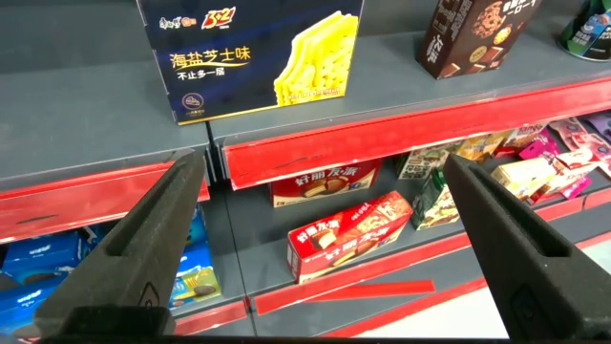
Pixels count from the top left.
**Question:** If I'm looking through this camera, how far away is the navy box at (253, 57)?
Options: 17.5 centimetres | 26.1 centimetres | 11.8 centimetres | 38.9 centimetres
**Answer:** 26.1 centimetres

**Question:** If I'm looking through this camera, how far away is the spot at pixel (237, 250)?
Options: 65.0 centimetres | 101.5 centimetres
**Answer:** 65.0 centimetres

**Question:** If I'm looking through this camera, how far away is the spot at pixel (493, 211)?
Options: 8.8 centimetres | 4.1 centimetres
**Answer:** 8.8 centimetres

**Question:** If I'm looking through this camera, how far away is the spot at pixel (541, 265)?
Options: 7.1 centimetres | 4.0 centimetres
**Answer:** 7.1 centimetres

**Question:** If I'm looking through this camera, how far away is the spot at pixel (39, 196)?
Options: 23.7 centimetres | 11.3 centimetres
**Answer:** 23.7 centimetres

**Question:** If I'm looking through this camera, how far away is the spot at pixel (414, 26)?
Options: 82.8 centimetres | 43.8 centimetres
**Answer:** 43.8 centimetres

